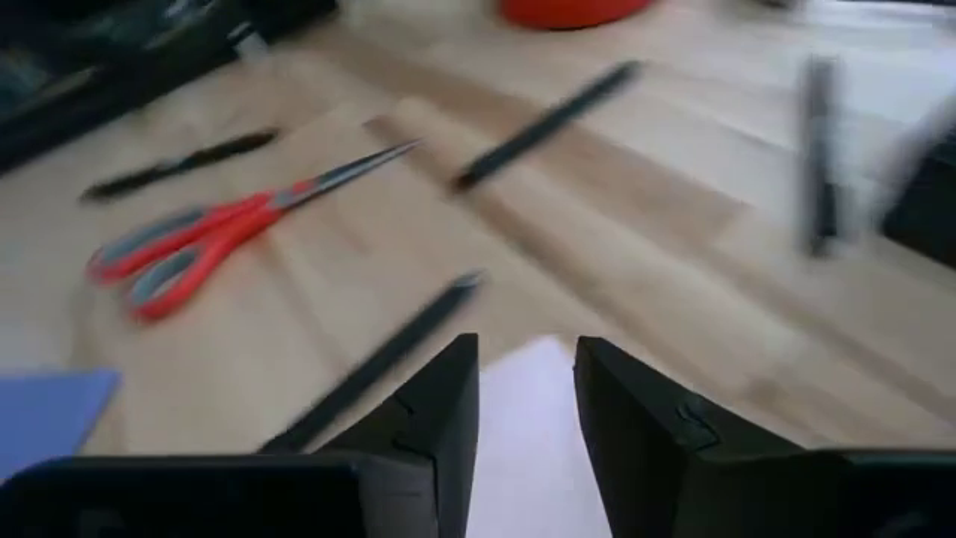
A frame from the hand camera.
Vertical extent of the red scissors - 1.7 cm.
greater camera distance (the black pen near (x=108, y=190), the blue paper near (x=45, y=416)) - The black pen.
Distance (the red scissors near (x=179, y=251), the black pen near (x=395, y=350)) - 15.8 cm.
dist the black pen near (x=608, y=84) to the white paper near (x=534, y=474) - 23.6 cm.
